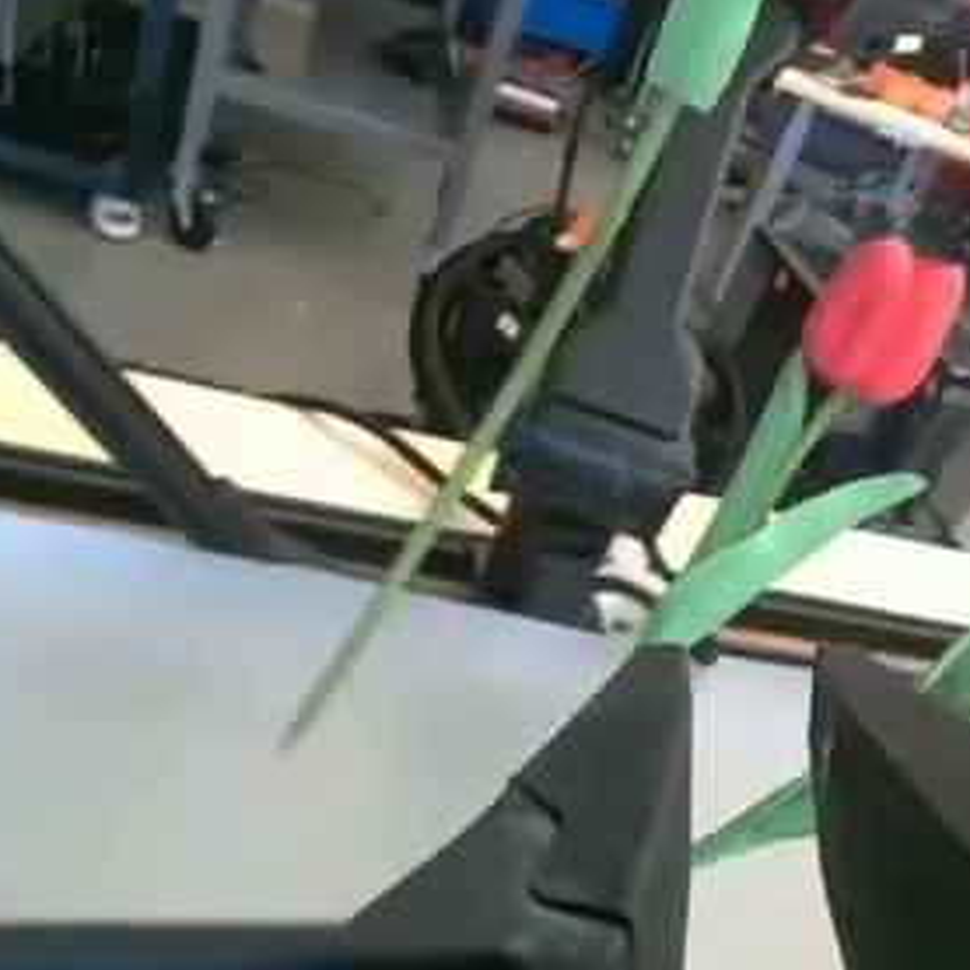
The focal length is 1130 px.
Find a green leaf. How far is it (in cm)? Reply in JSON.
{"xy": [747, 569], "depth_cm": 31.5}
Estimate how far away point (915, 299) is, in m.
0.308
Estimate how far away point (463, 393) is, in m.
1.683
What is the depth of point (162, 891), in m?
0.397
